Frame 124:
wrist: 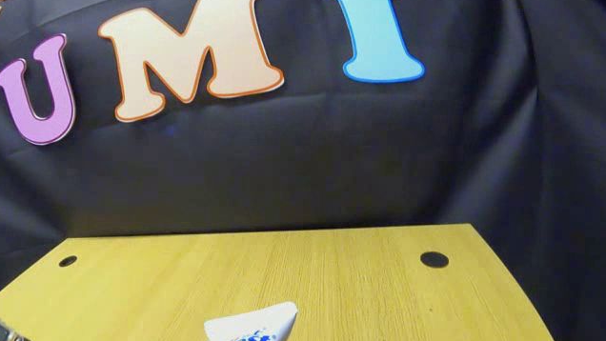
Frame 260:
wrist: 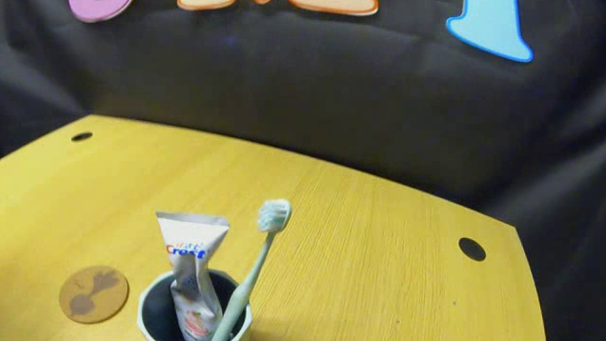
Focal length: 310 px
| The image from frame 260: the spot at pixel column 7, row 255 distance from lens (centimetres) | 25.0 |
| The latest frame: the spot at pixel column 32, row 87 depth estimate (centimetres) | 60.1 |
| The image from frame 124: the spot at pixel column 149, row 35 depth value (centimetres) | 55.4 |
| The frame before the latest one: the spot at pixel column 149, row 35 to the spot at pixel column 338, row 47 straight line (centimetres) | 39.9 |
